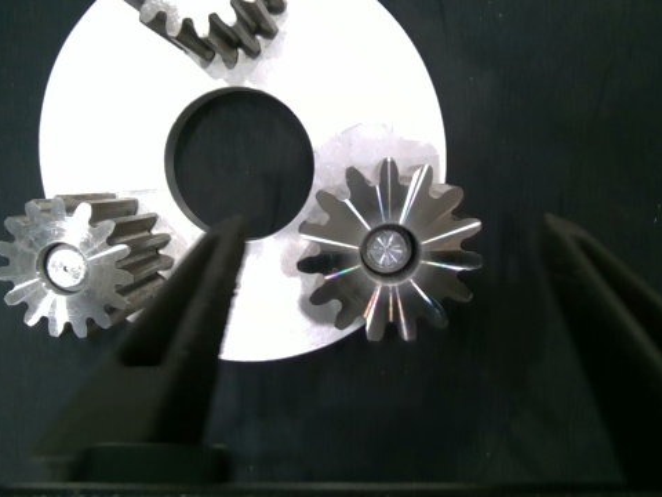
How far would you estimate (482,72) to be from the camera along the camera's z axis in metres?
0.146

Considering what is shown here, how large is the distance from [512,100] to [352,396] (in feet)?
0.394

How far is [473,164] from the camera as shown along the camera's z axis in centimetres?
15.1

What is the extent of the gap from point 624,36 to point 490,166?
59mm

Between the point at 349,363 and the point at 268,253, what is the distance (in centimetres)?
5.1

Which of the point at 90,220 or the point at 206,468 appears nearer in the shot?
the point at 206,468

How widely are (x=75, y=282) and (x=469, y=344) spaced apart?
13.2 cm

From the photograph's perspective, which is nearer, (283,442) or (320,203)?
(320,203)

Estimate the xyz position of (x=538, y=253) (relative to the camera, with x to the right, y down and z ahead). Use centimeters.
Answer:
(7.3, 0.2, 15.3)

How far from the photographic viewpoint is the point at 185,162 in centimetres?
16.1

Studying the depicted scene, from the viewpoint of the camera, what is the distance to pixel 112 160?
6.17 inches

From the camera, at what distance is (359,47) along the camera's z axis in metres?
0.143

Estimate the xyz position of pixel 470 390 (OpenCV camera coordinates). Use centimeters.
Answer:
(5.2, 5.3, 16.4)

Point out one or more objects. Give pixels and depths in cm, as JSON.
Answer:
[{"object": "larger gear", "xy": [388, 249], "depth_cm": 12.6}, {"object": "silver disc", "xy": [359, 83], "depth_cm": 14.5}, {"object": "blunt-toothed gear", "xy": [73, 265], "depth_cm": 13.6}]

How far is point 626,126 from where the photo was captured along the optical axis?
14.5 cm

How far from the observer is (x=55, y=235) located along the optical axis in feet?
0.438

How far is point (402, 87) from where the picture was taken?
14.5cm

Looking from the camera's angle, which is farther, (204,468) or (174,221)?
(174,221)
